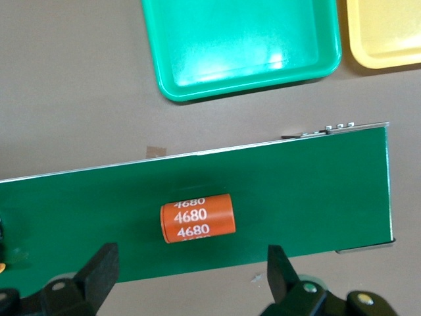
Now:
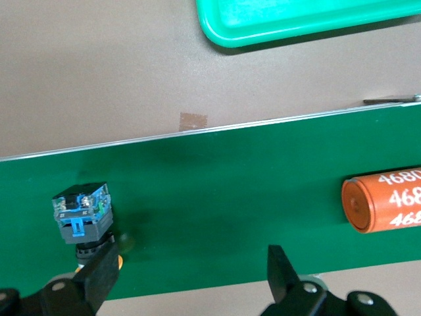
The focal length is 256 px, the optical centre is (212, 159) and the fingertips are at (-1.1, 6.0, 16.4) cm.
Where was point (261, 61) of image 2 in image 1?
[204, 109]
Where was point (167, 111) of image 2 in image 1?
[137, 145]
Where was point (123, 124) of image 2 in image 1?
[104, 154]
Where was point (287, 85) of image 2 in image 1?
[224, 125]
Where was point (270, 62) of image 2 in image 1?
[210, 110]
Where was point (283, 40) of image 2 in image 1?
[219, 95]
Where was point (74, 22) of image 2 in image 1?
[71, 84]
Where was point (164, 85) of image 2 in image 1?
[134, 127]
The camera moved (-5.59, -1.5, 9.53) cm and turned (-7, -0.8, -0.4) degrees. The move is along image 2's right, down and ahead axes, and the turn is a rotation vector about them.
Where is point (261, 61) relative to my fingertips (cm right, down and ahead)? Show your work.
Match in image 1: (204, 109)
Lens distortion: small
Corrected for the turn = (204, 109) rotated by (7, 0.8, 0.4) degrees = (208, 76)
Parallax in x = 208 - 261 = -53 px
Pixels from centre = 208 - 212 = -4 px
Depth = (focal length × move right - pixels from centre × move ahead) / parallax = (256 × (-5.59) - (-4) × 9.53) / (-53) = (-1431.04 - (-38.12)) / (-53) = -1392.92 / (-53) = 26.3 cm
Right of the camera = (x - centre x) × depth / focal length = (261 - 212) × 26.3 / 256 = 5.0 cm
Down from the camera = (y - centre y) × depth / focal length = (61 - 159) × 26.3 / 256 = -10.1 cm
From the fingertips = (right, down, depth) - fingertips = (5.0, -10.1, 26.3) - (-1.1, 6.0, 16.4) = (6.1, -16.1, 9.9) cm
Between the fingers? no
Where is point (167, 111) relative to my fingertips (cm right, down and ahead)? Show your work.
Match in image 1: (137, 145)
Lens distortion: small
Corrected for the turn = (137, 145) rotated by (7, 0.8, 0.4) degrees = (140, 113)
Parallax in x = 140 - 167 = -27 px
Pixels from centre = 140 - 212 = -72 px
Depth = (focal length × move right - pixels from centre × move ahead) / parallax = (256 × (-5.59) - (-72) × 9.53) / (-27) = (-1431.04 - (-686.16)) / (-27) = -744.88 / (-27) = 27.6 cm
Right of the camera = (x - centre x) × depth / focal length = (167 - 212) × 27.6 / 256 = -4.9 cm
Down from the camera = (y - centre y) × depth / focal length = (111 - 159) × 27.6 / 256 = -5.2 cm
From the fingertips = (right, down, depth) - fingertips = (-4.9, -5.2, 27.6) - (-1.1, 6.0, 16.4) = (-3.8, -11.2, 11.2) cm
Between the fingers? no
